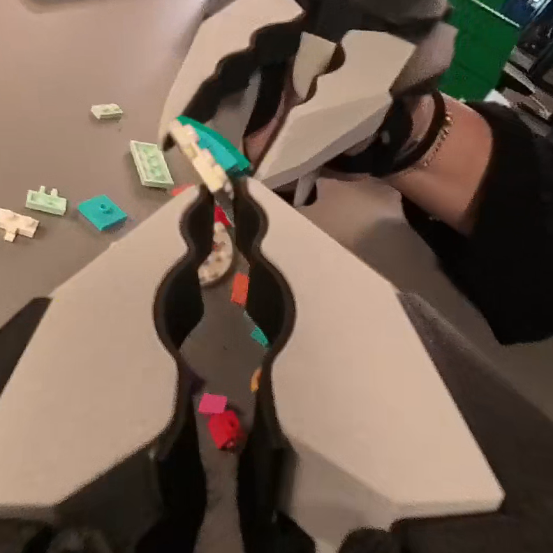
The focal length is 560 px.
Question: What's the distance from my viewpoint to the spot at pixel 500,139? Reply in plain English.
Answer: Its depth is about 32.2 centimeters.

Question: What's the distance from my viewpoint to the spot at pixel 135,197? Reply in plain English.
Answer: Its depth is about 26.8 centimeters.

Question: What's the distance from my viewpoint to the spot at pixel 49,123? Reply in plain English.
Answer: Its depth is about 27.3 centimeters.

Question: What's the distance from my viewpoint to the spot at pixel 354,345? Reply in plain English.
Answer: Its depth is about 8.8 centimeters.

Question: What's the distance from my viewpoint to the spot at pixel 256,17? Reply in plain English.
Answer: Its depth is about 20.4 centimeters.

Question: What's the distance from my viewpoint to the spot at pixel 165,268? Reply in plain English.
Answer: Its depth is about 9.9 centimeters.

Question: What distance is there between the spot at pixel 354,345 and the spot at pixel 165,268? Reply in plain English.
Answer: 3.6 centimeters or so.

Question: Find the real distance, not the image one, between the spot at pixel 500,139 and the spot at pixel 49,123. Reply in plain English.
Answer: Just about 24.5 centimeters.

